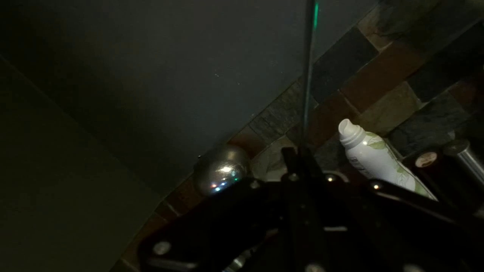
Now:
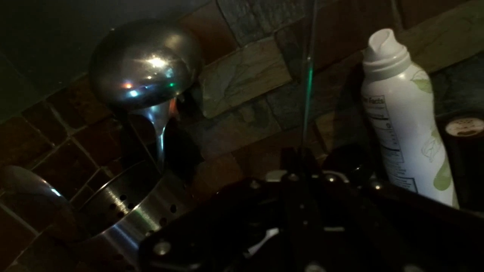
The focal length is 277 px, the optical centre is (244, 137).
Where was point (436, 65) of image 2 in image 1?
[390, 127]
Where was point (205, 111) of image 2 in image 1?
hidden
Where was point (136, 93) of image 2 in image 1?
[218, 188]
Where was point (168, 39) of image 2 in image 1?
[229, 155]
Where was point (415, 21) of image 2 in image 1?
[365, 107]
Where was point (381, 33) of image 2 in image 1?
[343, 122]
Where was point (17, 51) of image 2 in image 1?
[146, 176]
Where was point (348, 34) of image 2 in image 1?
[328, 123]
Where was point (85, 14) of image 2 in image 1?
[180, 148]
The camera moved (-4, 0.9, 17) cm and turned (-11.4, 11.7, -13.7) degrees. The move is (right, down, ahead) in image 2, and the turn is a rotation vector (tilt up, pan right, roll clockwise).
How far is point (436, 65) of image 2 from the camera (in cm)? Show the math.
In image 1: (390, 127)
Lens distortion: small
Without the rotation = (390, 127) rotated by (11.4, -11.7, 13.7) degrees = (330, 101)
Disparity in x = 330 − 436 = -106 px
Pixels from centre = 330 − 244 = 86 px
Depth = (focal length × move right − pixels from centre × move ahead) ÷ disparity = (277 × (-4) − 86 × 17) ÷ (-106) = (-1108 − 1462) ÷ (-106) = -2570 ÷ (-106) = 24.2 cm
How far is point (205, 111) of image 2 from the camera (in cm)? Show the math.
In image 1: hidden, so can't triangulate
Estimated depth ≈ 28.9 cm
